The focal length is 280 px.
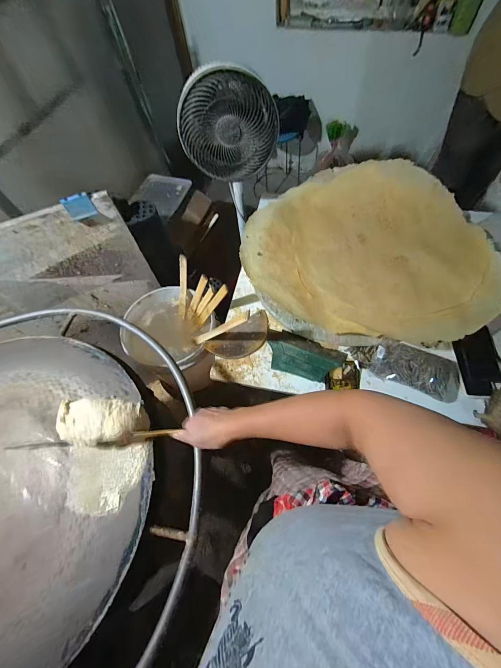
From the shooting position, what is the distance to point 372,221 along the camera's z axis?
958mm

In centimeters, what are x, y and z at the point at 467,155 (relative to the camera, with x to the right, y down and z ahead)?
(97.9, -80.8, 121.6)

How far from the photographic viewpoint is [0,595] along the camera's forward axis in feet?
1.549

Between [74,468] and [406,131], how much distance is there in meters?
2.386

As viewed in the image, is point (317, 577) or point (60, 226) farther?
point (60, 226)

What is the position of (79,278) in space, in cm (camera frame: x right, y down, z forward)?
(-54.7, -18.2, 93.4)

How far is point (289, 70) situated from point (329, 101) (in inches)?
12.10

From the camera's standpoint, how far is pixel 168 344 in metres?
1.005

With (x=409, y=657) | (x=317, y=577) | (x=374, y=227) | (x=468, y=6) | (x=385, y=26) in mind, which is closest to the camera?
(x=409, y=657)

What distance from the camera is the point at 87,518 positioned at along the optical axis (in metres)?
0.519

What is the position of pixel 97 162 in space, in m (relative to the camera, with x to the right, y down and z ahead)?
(-0.634, -0.716, 1.196)

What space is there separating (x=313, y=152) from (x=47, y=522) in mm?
2390

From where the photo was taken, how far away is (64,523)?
517mm

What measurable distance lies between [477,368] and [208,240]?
1200 mm

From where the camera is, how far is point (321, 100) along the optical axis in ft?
5.884

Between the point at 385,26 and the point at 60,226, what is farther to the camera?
the point at 385,26

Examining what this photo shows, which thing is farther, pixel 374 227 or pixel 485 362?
pixel 374 227

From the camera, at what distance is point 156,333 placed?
0.981 metres

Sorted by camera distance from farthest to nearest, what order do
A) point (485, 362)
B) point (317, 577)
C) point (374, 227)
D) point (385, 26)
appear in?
point (385, 26) → point (374, 227) → point (485, 362) → point (317, 577)

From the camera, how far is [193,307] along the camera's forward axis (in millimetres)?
958

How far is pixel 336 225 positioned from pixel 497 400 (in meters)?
0.691

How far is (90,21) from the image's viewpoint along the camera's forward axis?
41.60 inches

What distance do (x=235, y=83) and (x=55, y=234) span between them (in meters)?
0.631
